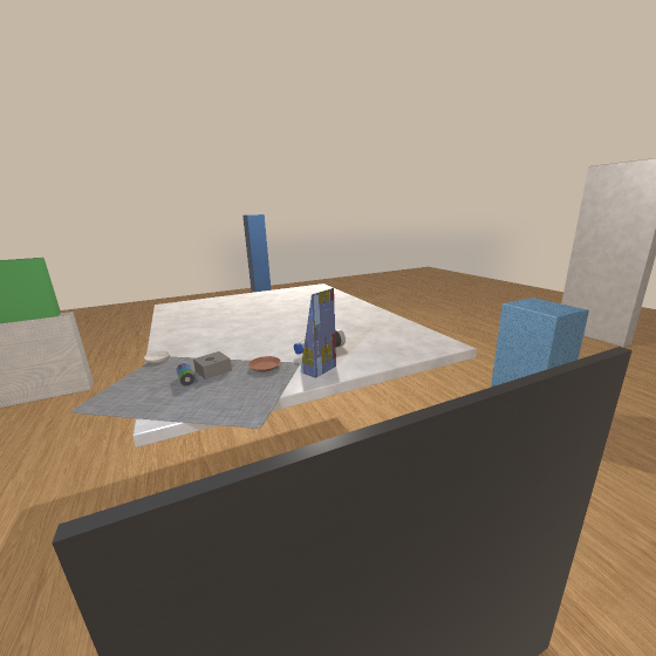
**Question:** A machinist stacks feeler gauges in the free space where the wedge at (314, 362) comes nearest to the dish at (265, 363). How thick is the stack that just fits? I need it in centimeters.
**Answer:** 5.9 cm

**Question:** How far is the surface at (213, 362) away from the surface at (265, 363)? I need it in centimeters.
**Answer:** 12.7 cm

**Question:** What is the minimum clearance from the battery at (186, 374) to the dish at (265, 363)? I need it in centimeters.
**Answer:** 12.6 cm

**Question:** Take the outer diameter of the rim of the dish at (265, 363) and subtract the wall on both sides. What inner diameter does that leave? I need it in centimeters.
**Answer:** 7.8 cm

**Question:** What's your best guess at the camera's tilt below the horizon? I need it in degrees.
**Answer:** 19 deg

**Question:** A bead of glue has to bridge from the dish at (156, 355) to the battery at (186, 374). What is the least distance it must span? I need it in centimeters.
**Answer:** 11.9 cm

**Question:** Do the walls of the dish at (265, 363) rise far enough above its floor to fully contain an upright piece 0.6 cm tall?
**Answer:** yep

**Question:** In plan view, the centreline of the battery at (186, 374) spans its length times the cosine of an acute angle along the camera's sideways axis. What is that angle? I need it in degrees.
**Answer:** 60 deg

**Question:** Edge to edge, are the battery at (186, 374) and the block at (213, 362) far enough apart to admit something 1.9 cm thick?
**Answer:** nope

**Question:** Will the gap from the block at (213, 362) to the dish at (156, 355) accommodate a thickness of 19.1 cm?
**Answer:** nope

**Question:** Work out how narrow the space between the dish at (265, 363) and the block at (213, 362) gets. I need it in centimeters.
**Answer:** 4.2 cm

